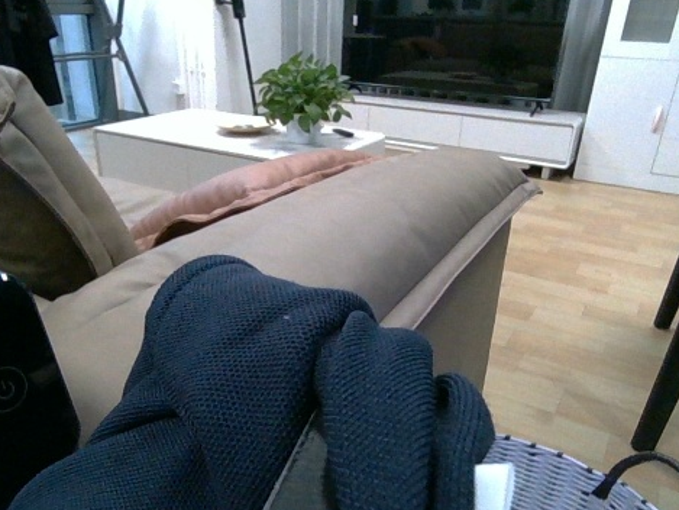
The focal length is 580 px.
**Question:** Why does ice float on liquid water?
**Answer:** Ice is less dense than liquid water because its molecules spread out when it freezes.

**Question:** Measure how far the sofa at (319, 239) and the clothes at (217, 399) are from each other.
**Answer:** About 21 in

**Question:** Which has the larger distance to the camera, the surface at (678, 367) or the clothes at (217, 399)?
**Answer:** The surface at (678, 367)

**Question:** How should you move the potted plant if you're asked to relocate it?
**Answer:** Grip it by the pot and keep it upright so the leaves and soil aren't disturbed.

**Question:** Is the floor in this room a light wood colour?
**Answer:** Yes, it is.

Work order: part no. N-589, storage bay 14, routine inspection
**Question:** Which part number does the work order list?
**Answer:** N-589

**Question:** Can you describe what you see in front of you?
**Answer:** I see a living room with dark blue mesh fabric up close, a beige-grey sofa behind it, and a leafy plant on a white table near a large dark screen.

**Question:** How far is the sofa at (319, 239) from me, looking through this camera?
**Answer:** About 25 in

